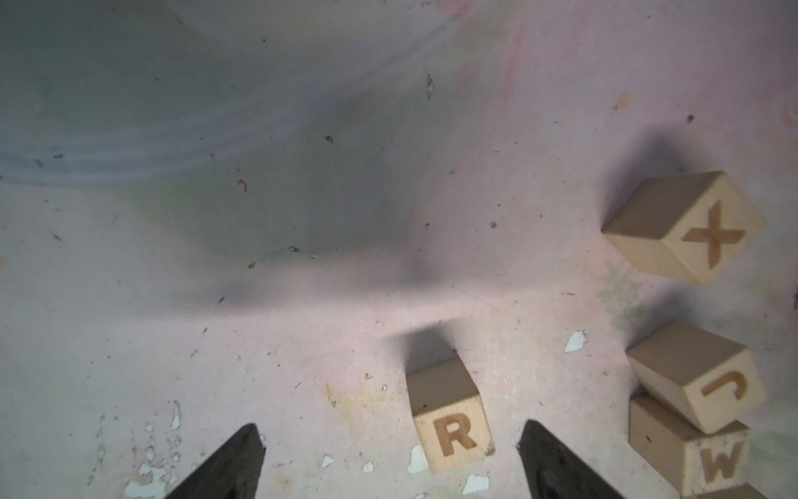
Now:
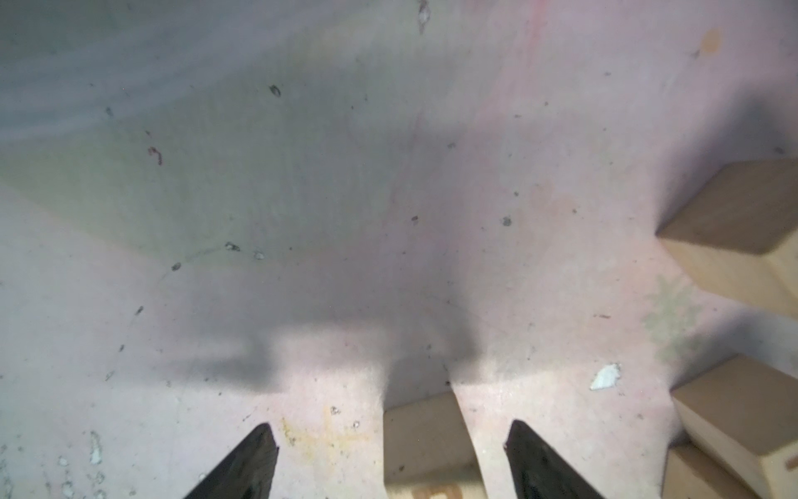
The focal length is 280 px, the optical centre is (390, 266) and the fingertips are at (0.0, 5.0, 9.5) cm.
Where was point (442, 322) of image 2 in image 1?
[449, 301]
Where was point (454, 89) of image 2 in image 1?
[452, 134]
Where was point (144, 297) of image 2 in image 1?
[225, 289]
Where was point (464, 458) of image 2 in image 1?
[471, 395]
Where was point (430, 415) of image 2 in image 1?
[443, 373]
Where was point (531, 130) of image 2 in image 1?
[507, 160]
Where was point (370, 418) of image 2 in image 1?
[395, 382]
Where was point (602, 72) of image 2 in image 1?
[553, 121]
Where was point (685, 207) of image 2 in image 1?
[620, 210]
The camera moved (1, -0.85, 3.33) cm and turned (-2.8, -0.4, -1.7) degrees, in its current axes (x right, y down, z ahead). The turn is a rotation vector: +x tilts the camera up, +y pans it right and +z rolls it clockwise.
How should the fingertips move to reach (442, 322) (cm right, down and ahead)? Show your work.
Same point in image 1: (449, 301)
Lens distortion: small
Corrected for the turn = (449, 301) rotated by (2.8, 0.4, 1.7) degrees = (450, 289)
Disparity in y = 289 - 322 = -33 px
Pixels from centre = 289 - 266 = 23 px
Depth = (focal length * move down - pixels from centre * move ahead) / disparity = (280 * (-0.85) - 23 * 3.33) / (-33) = (-238 - 76.59) / (-33) = -314.59 / (-33) = 9.5 cm
Right of the camera = (x - centre x) * depth / focal length = (442 - 390) * 9.5 / 280 = 1.8 cm
Down from the camera = (y - centre y) * depth / focal length = (322 - 266) * 9.5 / 280 = 1.9 cm
Offset = (right, down, depth) - fingertips = (1.8, 1.9, 9.5) - (0.0, 5.0, 9.5) = (1.8, -3.1, 0.0) cm
Between the fingers? no
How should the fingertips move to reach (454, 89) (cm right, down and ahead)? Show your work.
Same point in image 1: (452, 134)
Lens distortion: small
Corrected for the turn = (452, 134) rotated by (2.8, 0.4, 1.7) degrees = (460, 119)
Disparity in y = 119 - 89 = 30 px
Pixels from centre = 119 - 266 = -147 px
Depth = (focal length * move down - pixels from centre * move ahead) / disparity = (280 * (-0.85) - (-147) * 3.33) / 30 = (-238 - (-489.51)) / 30 = 251.51 / 30 = 8.4 cm
Right of the camera ~ 1.9 cm
Down from the camera ~ -5.0 cm
Offset = (right, down, depth) - fingertips = (1.9, -5.0, 8.4) - (0.0, 5.0, 9.5) = (1.9, -10.0, -1.1) cm
Between the fingers? no
